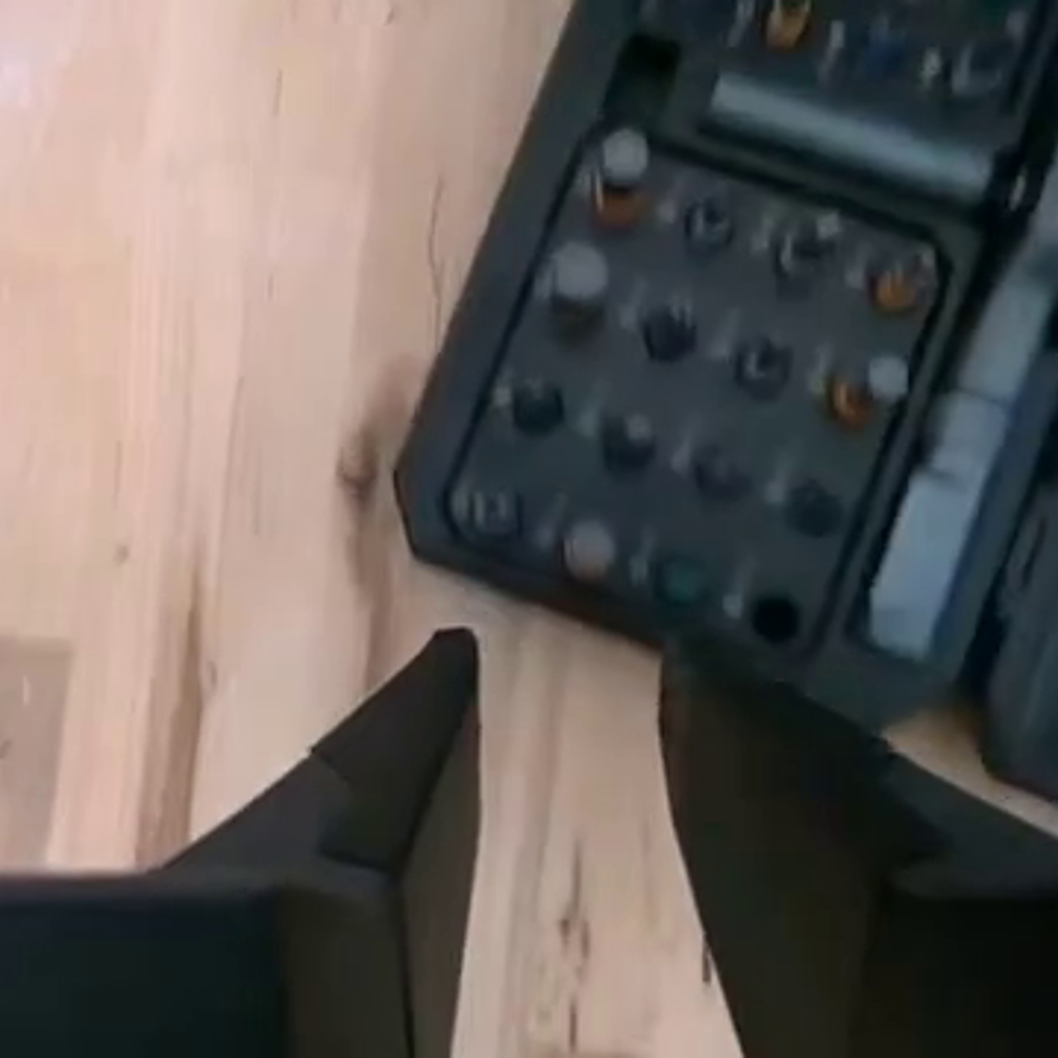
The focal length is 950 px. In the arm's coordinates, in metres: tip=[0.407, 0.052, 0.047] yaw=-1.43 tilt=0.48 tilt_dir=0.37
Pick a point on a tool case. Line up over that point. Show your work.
Tool case: at (930, 395)
Going straight down, the gripper lands at: (582, 674)
Gap right in the image ≈ 0.054 m
Gap up in the image ≈ 0.044 m
Image right, in the arm's axes = (cos(yaw), sin(yaw)) = (cos(-1.43), sin(-1.43)) = (0.140, -0.990)
Image up, in the arm's axes = (-sin(yaw), cos(yaw)) = (0.990, 0.140)
Move = gap right × image right + gap up × image up = 0.054 × (0.140, -0.990) + 0.044 × (0.990, 0.140) = (0.051, -0.047) m
New position = tip + move = (0.407, 0.052) + (0.051, -0.047) = (0.458, 0.005) m
Length of the move = √(0.051² + (-0.047)²) = 0.069 m
Already lined up (within 0.02 m)? 0.069 ≥ 0.02, so no
